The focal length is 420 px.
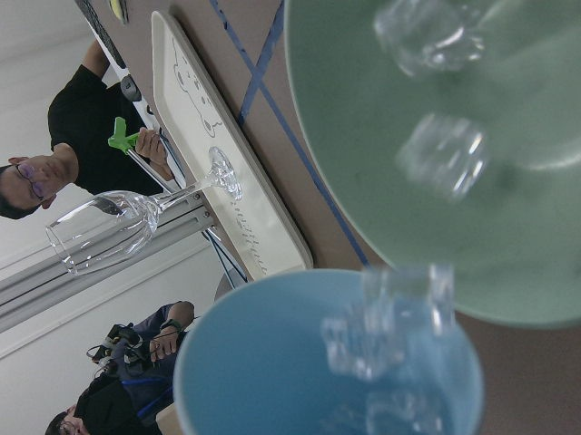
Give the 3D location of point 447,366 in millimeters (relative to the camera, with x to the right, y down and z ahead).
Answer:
(61, 58, 166)

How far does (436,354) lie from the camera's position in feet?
0.556

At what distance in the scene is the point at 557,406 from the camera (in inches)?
8.55

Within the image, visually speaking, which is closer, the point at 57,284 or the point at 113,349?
the point at 57,284

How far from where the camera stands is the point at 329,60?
0.555 feet

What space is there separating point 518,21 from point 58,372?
2585 millimetres

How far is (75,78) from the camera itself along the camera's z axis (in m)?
1.599

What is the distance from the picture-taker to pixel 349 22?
16.2 cm

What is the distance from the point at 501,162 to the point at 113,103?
1695mm

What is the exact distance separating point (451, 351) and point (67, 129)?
5.598 feet

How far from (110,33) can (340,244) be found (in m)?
0.592

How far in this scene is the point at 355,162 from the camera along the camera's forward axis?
0.186m

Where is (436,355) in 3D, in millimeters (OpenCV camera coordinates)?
(58, 55, 170)

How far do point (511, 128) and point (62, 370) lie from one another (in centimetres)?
255.8

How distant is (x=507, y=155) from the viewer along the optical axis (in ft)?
0.534

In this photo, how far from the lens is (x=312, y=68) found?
0.554ft

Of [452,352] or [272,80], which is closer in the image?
[452,352]

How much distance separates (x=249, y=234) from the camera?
0.553m

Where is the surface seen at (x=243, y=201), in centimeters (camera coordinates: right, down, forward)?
(-5.6, -2.2, 50.3)

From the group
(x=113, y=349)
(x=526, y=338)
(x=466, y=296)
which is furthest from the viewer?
(x=113, y=349)

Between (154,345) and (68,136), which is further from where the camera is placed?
(68,136)

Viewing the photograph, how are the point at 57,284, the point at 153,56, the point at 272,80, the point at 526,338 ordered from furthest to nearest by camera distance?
the point at 57,284 → the point at 153,56 → the point at 272,80 → the point at 526,338

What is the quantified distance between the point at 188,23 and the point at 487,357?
1.205 ft
